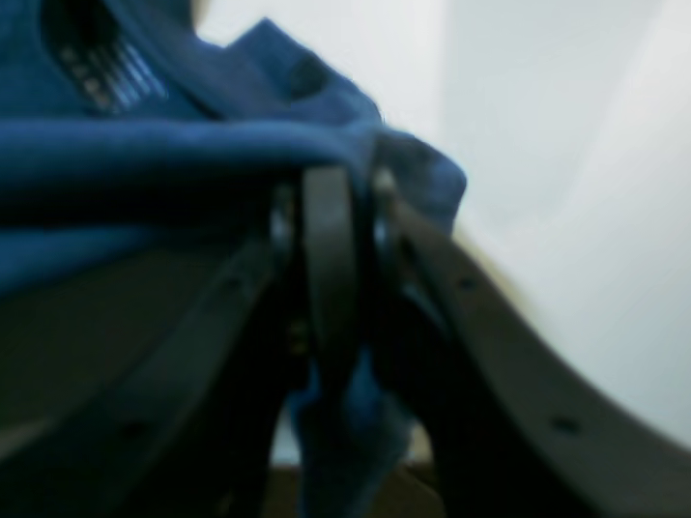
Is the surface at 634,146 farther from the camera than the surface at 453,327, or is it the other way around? the surface at 634,146
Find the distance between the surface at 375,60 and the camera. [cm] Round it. about 21cm
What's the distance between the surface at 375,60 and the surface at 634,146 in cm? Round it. about 12cm
